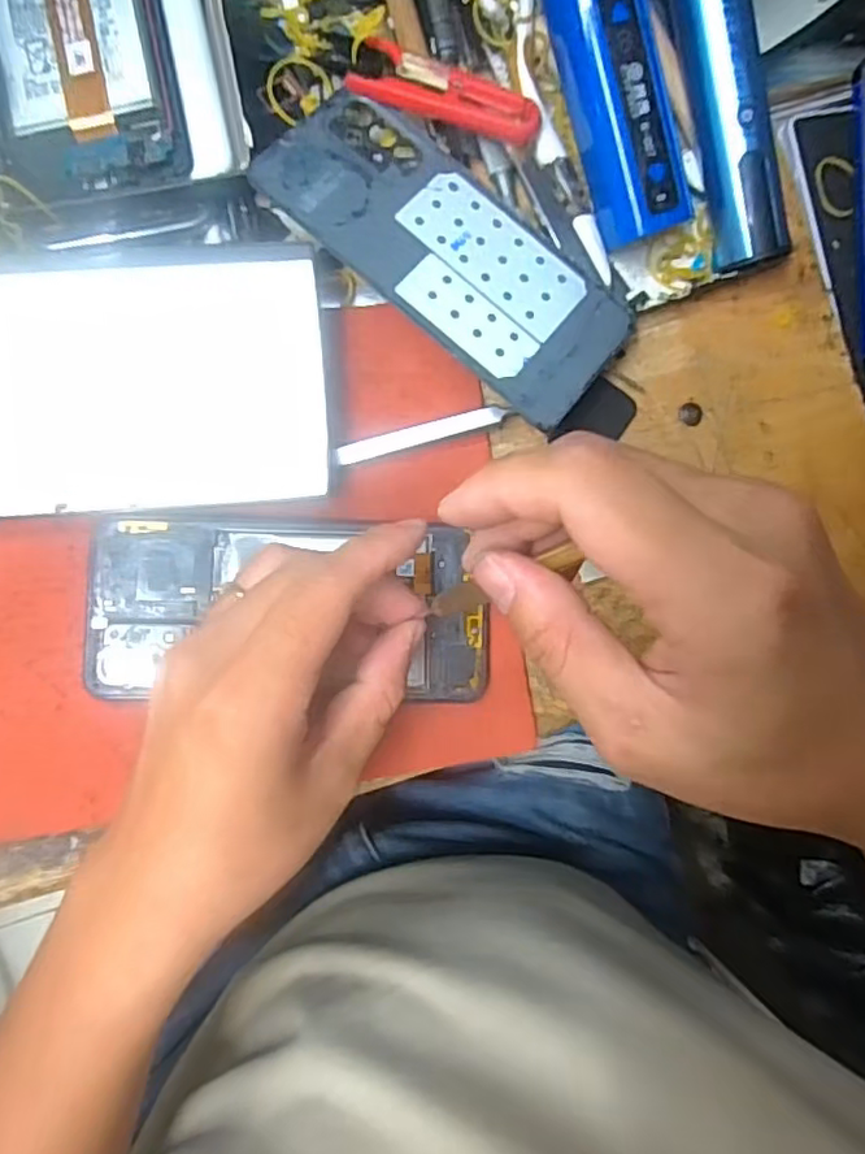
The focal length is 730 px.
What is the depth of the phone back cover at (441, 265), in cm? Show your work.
Edges: (294, 128), (633, 417)
Physical size parallel to the image plane ~ 18.6 cm
Apparent size = sqrt((633 - 294)**2 + (417 - 128)**2) = 445 px
Depth = focal length * physical size / apparent size = 730 * 18.6 / 445 = 30.5 cm
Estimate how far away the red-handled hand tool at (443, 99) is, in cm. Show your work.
Edges: (350, 72), (534, 143)
Physical size parallel to the image plane ~ 8.2 cm
Apparent size = sqrt((534 - 350)**2 + (143 - 72)**2) = 197 px
Depth = focal length * physical size / apparent size = 730 * 8.2 / 197 = 30.4 cm
